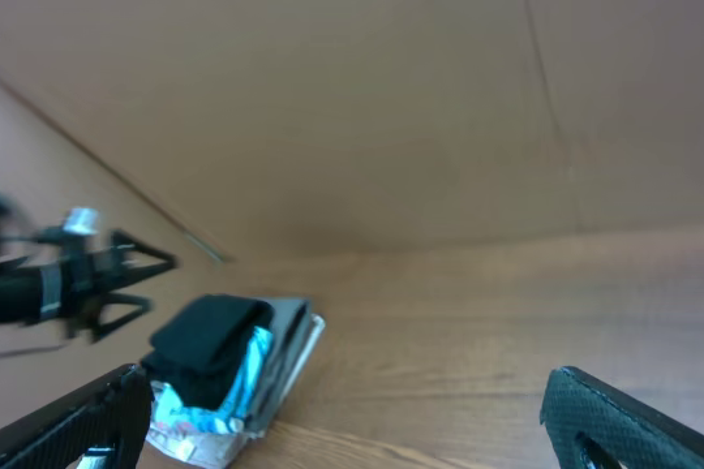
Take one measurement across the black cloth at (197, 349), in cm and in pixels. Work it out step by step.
True size ≈ 18.4 cm
Opposite edges: (174, 389), (230, 296)
Apparent size = sqrt((230 - 174)^2 + (389 - 296)^2) = 109 px
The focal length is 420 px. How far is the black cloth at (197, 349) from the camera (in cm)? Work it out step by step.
Depth = focal length * true size / apparent size = 420 * 18.4 / 109 = 70.9 cm
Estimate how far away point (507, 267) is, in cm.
69.1
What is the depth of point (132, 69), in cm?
69.8
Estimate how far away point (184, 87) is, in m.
0.693
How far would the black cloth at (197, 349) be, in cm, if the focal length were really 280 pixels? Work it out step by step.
Depth = focal length * true size / apparent size = 280 * 18.4 / 109 = 47.3 cm
